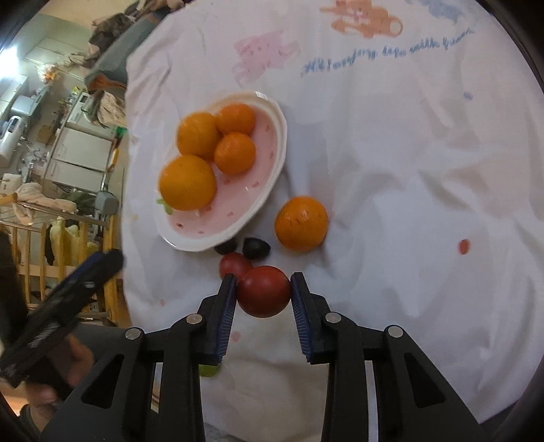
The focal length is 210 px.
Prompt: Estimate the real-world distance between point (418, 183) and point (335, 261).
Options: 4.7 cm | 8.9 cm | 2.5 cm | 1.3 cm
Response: 8.9 cm

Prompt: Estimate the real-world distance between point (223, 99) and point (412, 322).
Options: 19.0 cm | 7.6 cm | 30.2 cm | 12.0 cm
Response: 30.2 cm

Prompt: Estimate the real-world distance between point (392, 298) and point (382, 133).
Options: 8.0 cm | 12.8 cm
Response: 12.8 cm

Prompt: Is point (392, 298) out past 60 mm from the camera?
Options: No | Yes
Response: Yes

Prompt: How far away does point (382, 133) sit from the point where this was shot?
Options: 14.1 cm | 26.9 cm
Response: 14.1 cm

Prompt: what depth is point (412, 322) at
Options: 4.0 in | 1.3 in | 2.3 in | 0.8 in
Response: 4.0 in

